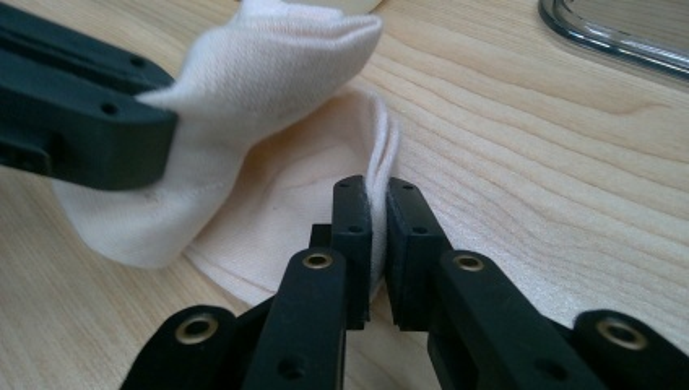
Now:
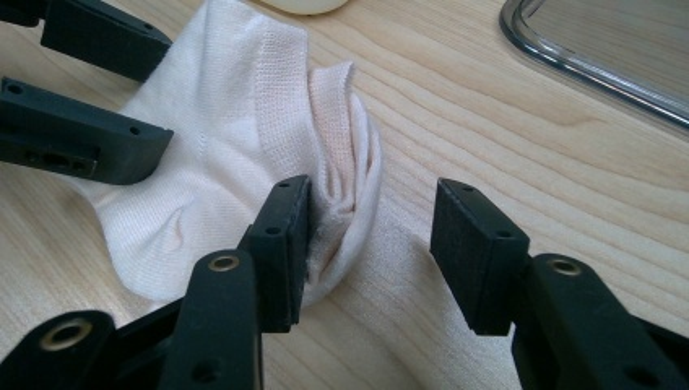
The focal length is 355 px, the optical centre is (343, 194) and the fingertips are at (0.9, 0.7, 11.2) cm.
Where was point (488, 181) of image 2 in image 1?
[534, 179]
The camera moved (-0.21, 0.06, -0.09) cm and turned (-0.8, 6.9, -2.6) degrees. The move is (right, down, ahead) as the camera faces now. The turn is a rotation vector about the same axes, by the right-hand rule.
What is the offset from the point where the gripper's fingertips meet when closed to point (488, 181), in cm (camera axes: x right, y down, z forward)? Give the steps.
In image 1: (534, 179)
Lens distortion: small
With the camera's turn undone = (534, 179) rotated by (0.8, -6.9, 2.6) degrees = (483, 182)
Shift in x = 483 - 488 = -5 px, too small to triangulate
Depth ≈ 12.6 cm
Right of the camera = (x - centre x) × depth / focal length = (488 - 343) × 12.6 / 355 = 5.1 cm
Down from the camera = (y - centre y) × depth / focal length = (181 - 194) × 12.6 / 355 = -0.5 cm
Offset = (right, down, depth) - fingertips = (5.1, -0.5, 12.6) - (0.9, 0.7, 11.2) = (4.2, -1.2, 1.4) cm
If I closed now, would that point be between the fingertips? no
